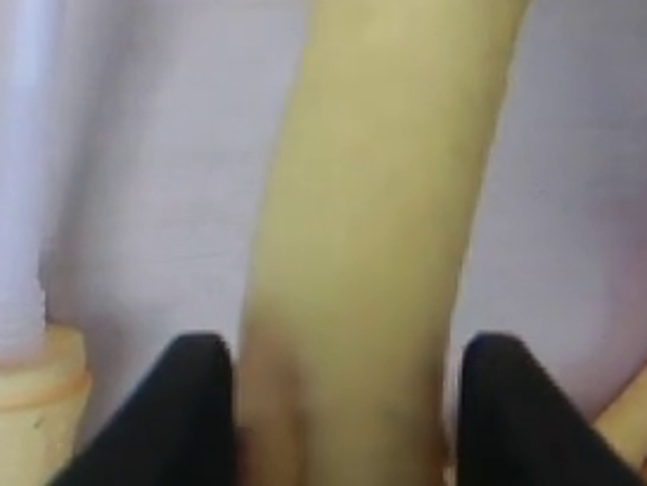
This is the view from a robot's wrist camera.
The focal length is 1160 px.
Q: Which is the more faraway one, the spot at pixel 62,29 or the spot at pixel 411,382?
A: spot at pixel 62,29
Q: Quick one: depth of the draped chicken at 401,65 in cm? Digits only.
A: 11.7
Q: What's the depth of the spot at pixel 311,122 in this frame in cm? Digits only.
A: 11.9
